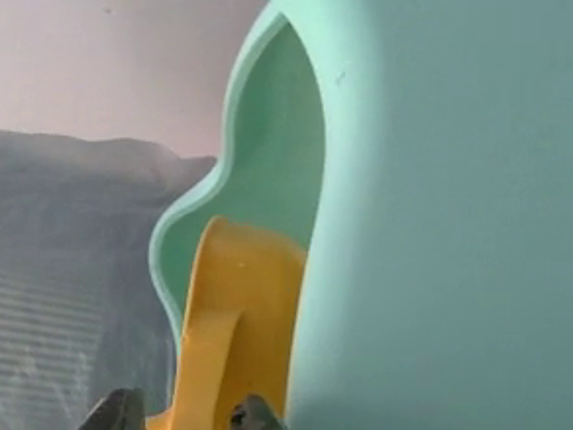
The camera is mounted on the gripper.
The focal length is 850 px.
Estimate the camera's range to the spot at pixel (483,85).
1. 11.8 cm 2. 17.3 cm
2. 17.3 cm
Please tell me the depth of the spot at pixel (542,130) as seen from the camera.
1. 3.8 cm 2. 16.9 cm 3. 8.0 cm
2. 16.9 cm
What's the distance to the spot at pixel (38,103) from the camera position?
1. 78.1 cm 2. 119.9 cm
1. 78.1 cm
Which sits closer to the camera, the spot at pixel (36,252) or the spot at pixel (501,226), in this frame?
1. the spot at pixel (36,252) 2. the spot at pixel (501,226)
2. the spot at pixel (501,226)
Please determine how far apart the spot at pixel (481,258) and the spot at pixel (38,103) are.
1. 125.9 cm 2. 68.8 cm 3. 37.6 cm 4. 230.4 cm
2. 68.8 cm
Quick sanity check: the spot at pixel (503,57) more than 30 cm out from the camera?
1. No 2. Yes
1. No
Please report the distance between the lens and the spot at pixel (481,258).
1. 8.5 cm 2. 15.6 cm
2. 15.6 cm
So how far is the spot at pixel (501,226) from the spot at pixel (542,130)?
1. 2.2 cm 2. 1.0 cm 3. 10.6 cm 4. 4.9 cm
1. 2.2 cm
